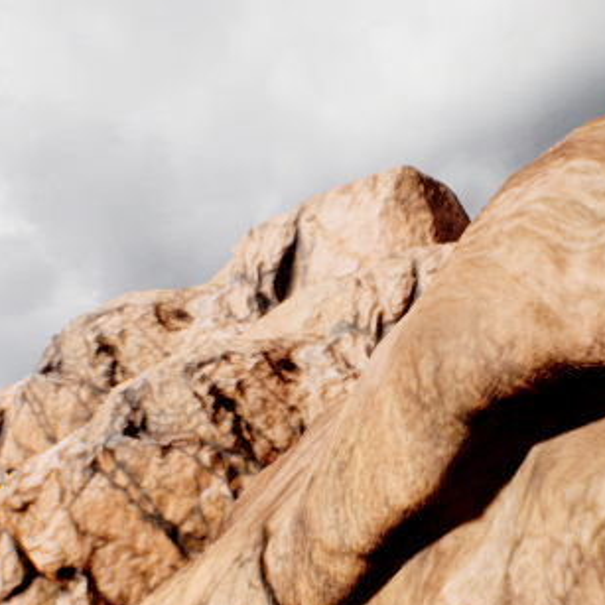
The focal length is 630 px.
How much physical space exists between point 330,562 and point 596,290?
4.81 metres

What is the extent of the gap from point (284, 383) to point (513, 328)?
124ft

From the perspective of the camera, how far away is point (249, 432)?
4076 cm

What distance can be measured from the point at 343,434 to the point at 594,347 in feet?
11.6

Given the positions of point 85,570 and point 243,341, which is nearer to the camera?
point 85,570

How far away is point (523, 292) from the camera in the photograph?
6.77 meters

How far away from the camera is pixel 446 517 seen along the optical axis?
748 cm

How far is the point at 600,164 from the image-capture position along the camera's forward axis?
7025mm

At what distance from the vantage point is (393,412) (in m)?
7.50

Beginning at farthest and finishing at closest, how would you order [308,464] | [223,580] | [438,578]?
[308,464] → [223,580] → [438,578]

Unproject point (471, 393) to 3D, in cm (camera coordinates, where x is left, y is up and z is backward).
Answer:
(-194, -104, -687)

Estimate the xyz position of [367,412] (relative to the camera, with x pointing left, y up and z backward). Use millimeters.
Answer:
(-858, -1423, -7892)

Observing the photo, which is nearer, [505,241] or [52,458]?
[505,241]

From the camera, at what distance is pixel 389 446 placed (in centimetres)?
745

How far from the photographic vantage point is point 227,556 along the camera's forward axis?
10.3 metres

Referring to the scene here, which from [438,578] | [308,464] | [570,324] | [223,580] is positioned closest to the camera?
[570,324]

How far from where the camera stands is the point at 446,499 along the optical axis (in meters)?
7.33

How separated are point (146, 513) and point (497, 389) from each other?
118 ft

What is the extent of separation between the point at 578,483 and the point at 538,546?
2.61 ft

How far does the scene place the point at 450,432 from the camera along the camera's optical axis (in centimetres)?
697

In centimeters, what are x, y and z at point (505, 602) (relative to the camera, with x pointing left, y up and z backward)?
(-218, -323, -624)

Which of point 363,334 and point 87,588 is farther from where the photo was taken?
point 363,334

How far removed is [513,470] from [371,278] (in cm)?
4207
